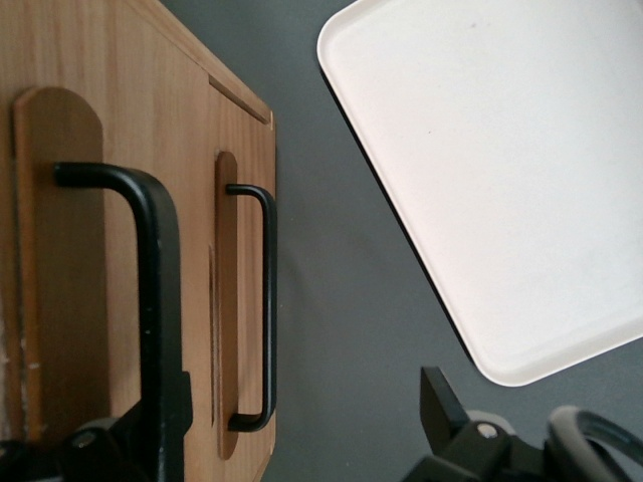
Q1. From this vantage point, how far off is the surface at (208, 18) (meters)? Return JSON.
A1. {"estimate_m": 0.377}

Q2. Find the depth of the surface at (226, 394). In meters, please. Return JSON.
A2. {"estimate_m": 0.258}

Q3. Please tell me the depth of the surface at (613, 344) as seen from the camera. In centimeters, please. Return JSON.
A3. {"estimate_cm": 34.5}

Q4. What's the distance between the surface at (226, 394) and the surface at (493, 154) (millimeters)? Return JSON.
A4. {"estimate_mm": 298}

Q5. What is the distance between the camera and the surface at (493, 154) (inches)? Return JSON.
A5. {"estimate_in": 13.7}

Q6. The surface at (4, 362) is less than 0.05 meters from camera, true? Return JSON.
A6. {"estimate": false}

